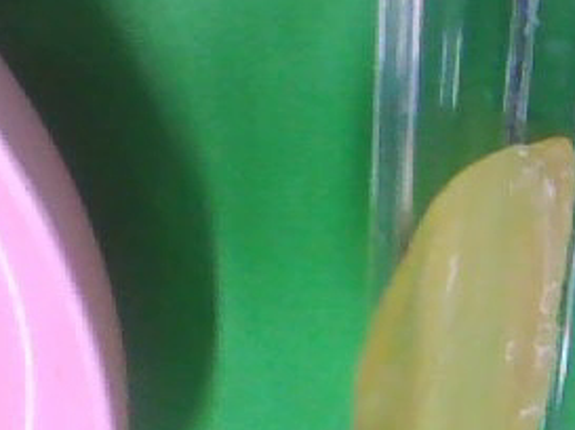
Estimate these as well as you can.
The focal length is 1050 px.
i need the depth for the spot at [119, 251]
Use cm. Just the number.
18.2
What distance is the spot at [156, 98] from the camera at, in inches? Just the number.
6.7
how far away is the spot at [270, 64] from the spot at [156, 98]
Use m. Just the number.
0.020
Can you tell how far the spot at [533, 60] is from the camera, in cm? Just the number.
15.9
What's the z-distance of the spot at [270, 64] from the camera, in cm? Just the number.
16.6
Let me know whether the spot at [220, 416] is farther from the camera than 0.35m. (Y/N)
N
